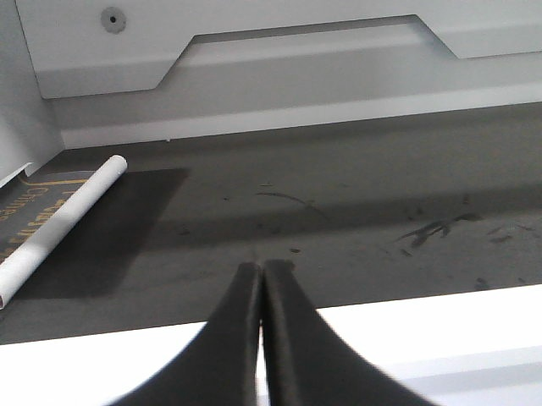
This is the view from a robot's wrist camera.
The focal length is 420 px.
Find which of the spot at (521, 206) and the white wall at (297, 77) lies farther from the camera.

The white wall at (297, 77).

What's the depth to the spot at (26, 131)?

87.8 cm.

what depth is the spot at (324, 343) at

7.6 cm.

